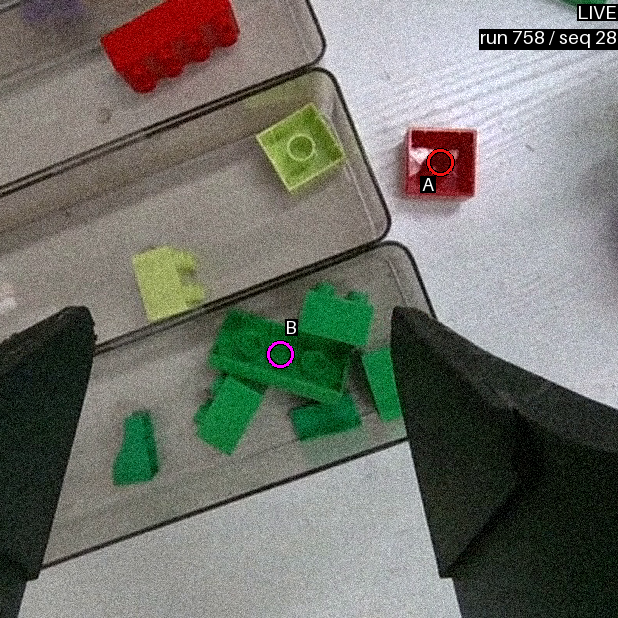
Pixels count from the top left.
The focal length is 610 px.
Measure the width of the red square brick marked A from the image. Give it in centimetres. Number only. 3.2
